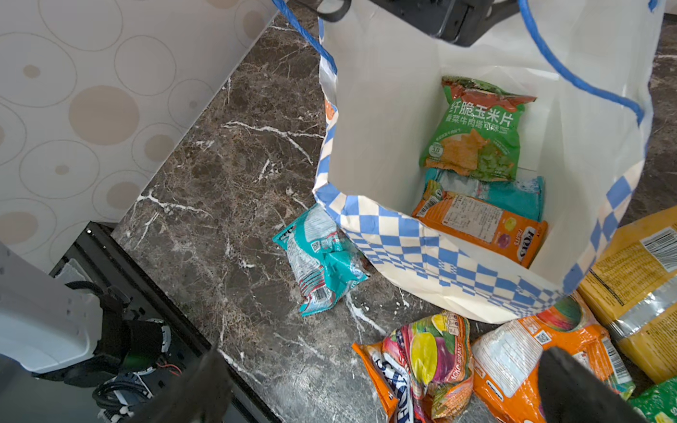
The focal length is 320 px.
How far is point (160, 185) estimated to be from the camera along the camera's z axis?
0.67 meters

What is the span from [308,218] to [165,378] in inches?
11.74

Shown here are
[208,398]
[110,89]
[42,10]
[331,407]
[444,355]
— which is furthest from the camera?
[110,89]

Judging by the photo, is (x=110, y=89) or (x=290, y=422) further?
(x=110, y=89)

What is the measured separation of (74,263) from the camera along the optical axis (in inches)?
26.73

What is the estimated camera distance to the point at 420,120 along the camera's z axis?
0.43 meters

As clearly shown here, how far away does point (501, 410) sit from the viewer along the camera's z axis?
324 millimetres

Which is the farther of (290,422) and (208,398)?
(290,422)

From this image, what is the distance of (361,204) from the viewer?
0.19 meters

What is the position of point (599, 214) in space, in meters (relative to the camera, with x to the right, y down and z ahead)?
(0.121, 0.001, 0.134)

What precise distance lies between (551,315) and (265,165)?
1.545 feet

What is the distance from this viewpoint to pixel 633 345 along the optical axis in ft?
0.96

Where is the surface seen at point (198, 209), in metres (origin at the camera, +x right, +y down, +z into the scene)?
(-0.239, -0.006, 0.610)

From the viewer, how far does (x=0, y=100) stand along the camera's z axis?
1.767 feet

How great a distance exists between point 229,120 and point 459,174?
18.14 inches

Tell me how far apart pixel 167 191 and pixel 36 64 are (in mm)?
248

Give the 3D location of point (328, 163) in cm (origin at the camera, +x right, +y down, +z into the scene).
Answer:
(-0.5, -2.9, 20.4)

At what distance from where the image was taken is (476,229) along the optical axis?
1.163ft

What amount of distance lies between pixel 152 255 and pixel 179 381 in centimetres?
59.5

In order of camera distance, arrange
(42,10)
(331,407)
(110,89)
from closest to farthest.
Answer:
(331,407) → (42,10) → (110,89)

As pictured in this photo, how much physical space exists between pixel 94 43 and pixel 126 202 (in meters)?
0.29

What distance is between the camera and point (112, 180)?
2.299 feet

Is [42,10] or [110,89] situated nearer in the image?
[42,10]
